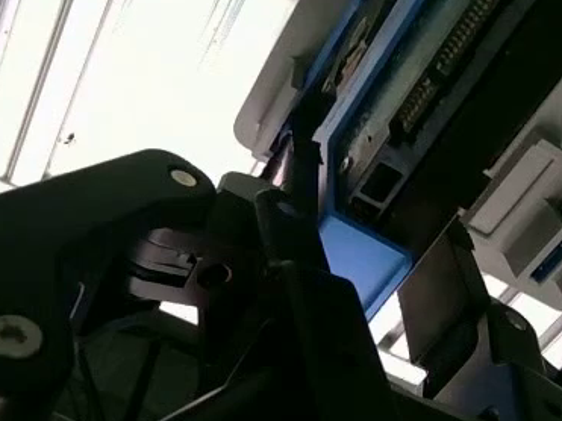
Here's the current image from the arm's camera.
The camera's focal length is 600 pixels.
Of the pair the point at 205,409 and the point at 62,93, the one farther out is the point at 62,93.
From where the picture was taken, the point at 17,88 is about 28.1 cm away.
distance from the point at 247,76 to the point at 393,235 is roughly 16.5 cm
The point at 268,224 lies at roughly 11.0 cm from the camera.
